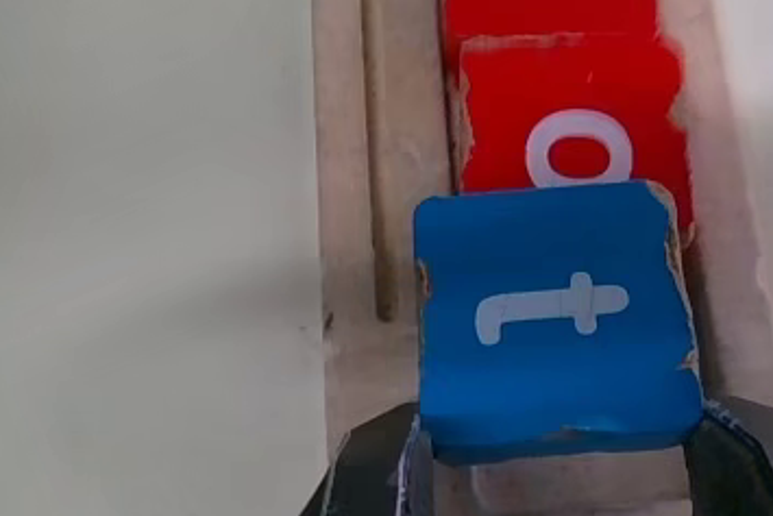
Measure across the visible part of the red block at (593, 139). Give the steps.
Real size ≈ 3.1 cm
Edges: (458, 139), (684, 139)
Apparent size = 684 - 458 = 226 px
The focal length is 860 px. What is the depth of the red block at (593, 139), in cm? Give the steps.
Distance from the camera = focal length × real size / apparent size = 860 × 3.1 / 226 = 11.8 cm
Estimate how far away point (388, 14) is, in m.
0.13
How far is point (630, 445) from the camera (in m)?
0.09
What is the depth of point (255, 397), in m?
0.12
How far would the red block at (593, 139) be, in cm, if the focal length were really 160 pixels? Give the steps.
Distance from the camera = focal length × real size / apparent size = 160 × 3.1 / 226 = 2.2 cm
